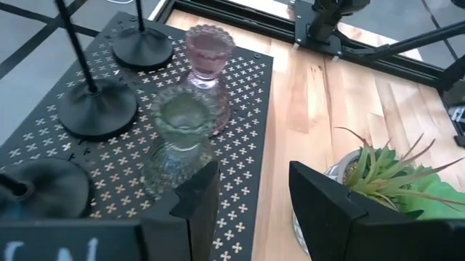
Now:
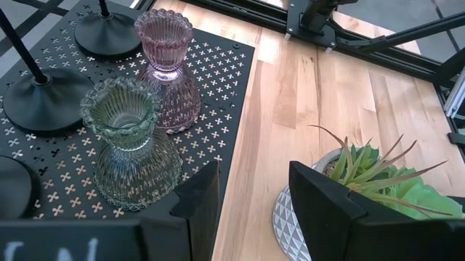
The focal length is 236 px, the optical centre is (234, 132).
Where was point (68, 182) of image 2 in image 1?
[118, 182]
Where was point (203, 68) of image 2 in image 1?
[228, 77]
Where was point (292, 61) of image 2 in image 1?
[301, 69]
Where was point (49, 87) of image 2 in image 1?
[98, 96]
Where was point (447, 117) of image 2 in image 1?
[453, 120]
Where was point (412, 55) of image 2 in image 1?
[415, 62]
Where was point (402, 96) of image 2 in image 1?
[408, 101]
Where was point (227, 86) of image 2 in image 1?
[252, 93]
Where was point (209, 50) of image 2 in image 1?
[232, 60]
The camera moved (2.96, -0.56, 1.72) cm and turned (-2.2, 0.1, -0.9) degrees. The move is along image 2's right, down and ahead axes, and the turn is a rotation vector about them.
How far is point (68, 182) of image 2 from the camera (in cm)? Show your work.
In image 1: (118, 182)
Lens distortion: small
With the camera's turn undone = (118, 182) rotated by (2.2, -0.1, 0.9) degrees = (118, 171)
Shift in x = 118 - 68 = 50 px
Pixels from centre = 118 - 234 = -116 px
Depth = (focal length * move right - pixels from centre * move ahead) / shift = (236 * 2.96 - (-116) * 1.72) / 50 = (698.56 - (-199.52)) / 50 = 898.08 / 50 = 18.0 cm
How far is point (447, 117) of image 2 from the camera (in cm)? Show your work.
In image 1: (453, 120)
Lens distortion: small
With the camera's turn undone = (453, 120) rotated by (2.2, -0.1, 0.9) degrees = (453, 114)
Shift in x = 453 - 447 = 6 px, too small to triangulate
Depth ≈ 55.9 cm
